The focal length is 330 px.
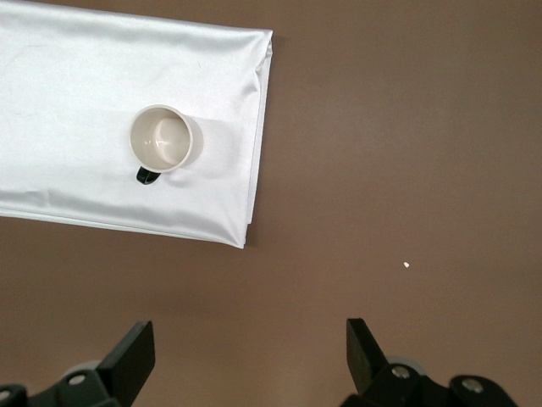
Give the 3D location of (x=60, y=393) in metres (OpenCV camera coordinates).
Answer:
(-0.063, 0.056, 0.097)

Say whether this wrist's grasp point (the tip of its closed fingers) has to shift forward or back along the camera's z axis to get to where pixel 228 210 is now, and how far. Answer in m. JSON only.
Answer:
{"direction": "forward", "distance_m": 0.386}

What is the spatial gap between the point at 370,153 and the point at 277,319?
1.086ft

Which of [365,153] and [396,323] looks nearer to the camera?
[365,153]

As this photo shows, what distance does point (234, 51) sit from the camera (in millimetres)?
515

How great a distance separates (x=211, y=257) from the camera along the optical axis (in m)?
0.58

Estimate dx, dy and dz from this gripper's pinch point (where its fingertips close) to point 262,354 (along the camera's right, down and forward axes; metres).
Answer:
(-0.009, 0.216, 0.437)

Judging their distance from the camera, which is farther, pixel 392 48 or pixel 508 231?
pixel 508 231

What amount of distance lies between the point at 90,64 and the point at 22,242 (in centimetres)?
34.0

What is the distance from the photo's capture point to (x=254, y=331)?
23.38 inches

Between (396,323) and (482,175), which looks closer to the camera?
(482,175)

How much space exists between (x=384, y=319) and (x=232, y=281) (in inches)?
10.95

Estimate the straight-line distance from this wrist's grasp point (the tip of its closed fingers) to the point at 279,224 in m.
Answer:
0.40

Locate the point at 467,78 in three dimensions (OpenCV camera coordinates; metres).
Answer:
(0.310, -0.201, 0.516)

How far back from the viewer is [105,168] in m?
0.55

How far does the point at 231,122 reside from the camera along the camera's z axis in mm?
535

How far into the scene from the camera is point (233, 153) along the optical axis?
0.54 metres

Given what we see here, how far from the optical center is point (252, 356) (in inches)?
23.69

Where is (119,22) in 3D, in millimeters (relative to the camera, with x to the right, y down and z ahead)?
(-244, -291, 518)

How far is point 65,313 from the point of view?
0.60 metres

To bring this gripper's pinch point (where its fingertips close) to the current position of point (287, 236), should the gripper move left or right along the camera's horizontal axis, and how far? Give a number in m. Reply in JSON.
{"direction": "right", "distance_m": 0.036}

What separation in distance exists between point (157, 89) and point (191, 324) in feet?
1.36

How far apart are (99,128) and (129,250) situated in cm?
21.5

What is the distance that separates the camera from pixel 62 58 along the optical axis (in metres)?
0.53

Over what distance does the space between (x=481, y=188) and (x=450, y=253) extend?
12.1 cm
